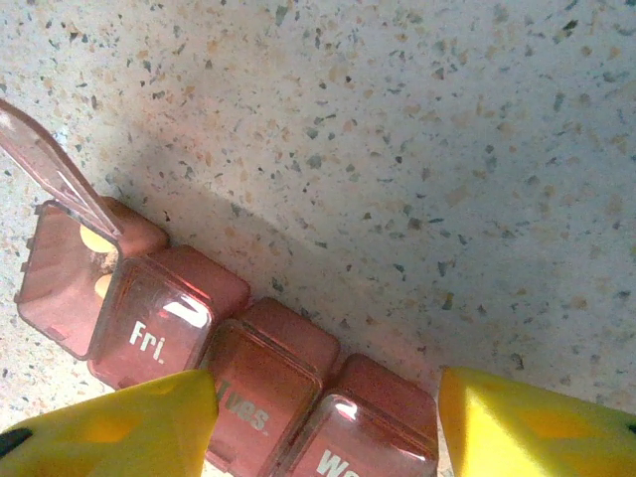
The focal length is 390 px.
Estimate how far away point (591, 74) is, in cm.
7.8
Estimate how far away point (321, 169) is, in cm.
9.8
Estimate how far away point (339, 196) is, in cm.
9.8
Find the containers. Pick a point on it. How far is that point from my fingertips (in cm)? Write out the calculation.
Where the fingertips would meet: pixel (325, 386), depth ≈ 9.3 cm
Containers: pixel (267, 368), depth ≈ 8.9 cm
Ahead = object depth - fingertip depth = 8.9 - 9.3 = -0.4 cm
Right of the fingertips ≈ -1.3 cm
Down from the fingertips ≈ -0.6 cm
Straight-line distance = √(ahead² + right² + down²) = √((-0.4)² + (-1.3)² + (-0.6)²) = 1.5 cm
